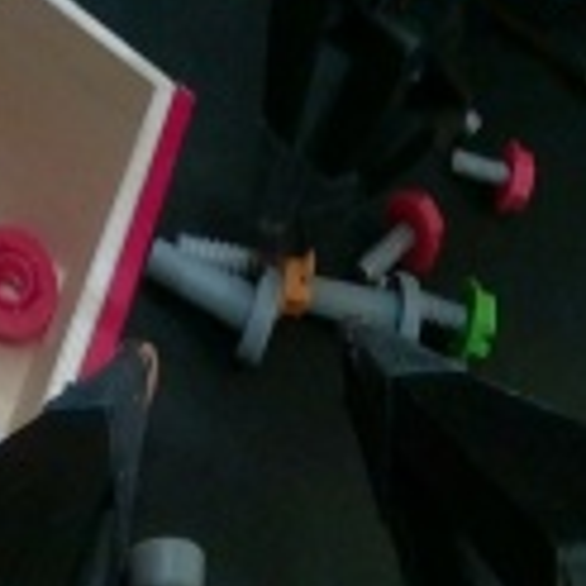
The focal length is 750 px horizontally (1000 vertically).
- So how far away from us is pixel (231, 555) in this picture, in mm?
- 291 millimeters
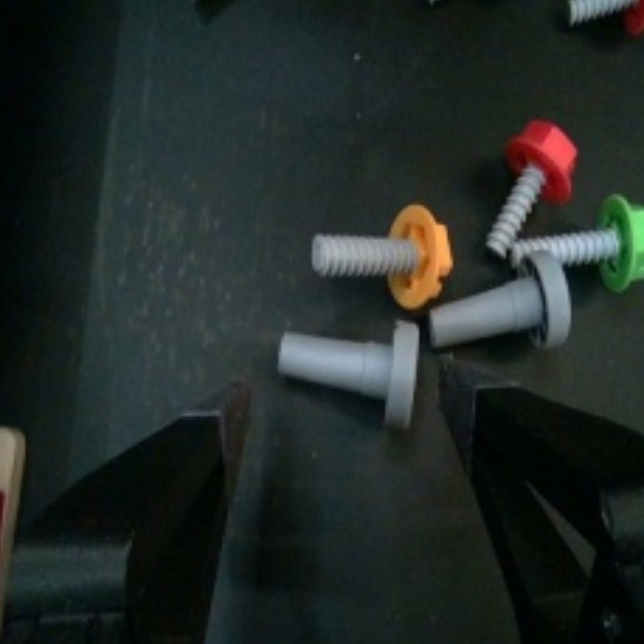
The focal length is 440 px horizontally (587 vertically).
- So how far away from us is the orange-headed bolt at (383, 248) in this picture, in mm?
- 184 millimeters
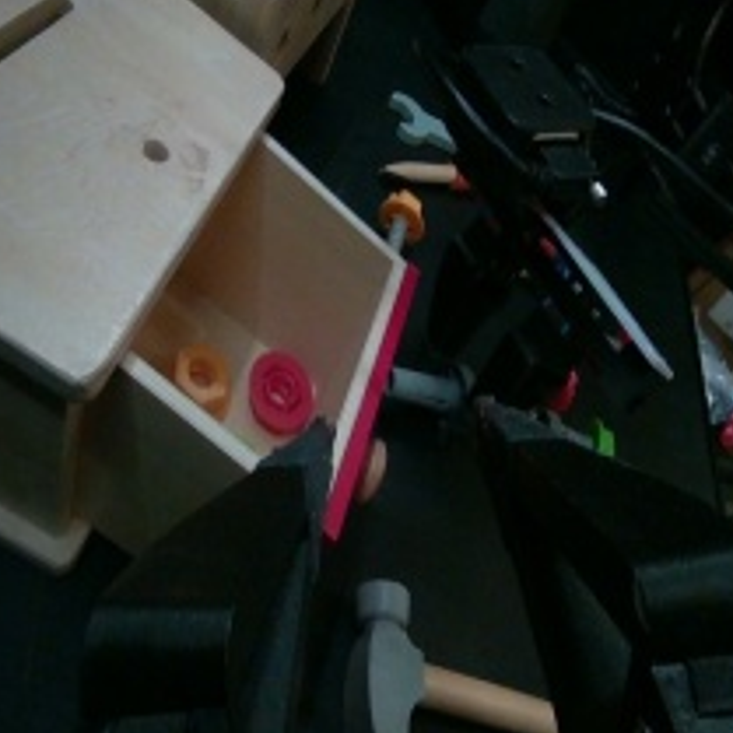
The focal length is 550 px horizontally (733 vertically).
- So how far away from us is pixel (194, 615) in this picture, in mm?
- 72 millimeters
